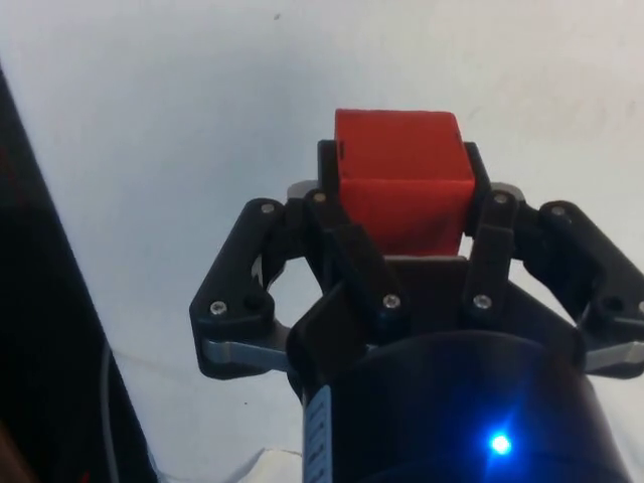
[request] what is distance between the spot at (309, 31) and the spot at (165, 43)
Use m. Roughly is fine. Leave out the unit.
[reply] 0.09
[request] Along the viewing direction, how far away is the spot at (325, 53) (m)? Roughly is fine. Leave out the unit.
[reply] 0.38
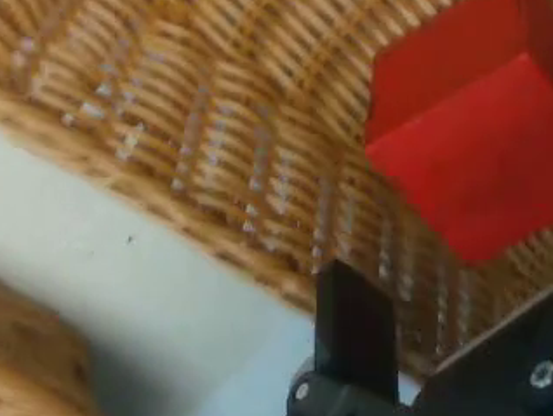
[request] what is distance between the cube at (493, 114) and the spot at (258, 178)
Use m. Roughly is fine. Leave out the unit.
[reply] 0.08
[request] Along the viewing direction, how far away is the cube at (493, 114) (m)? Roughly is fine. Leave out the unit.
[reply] 0.26
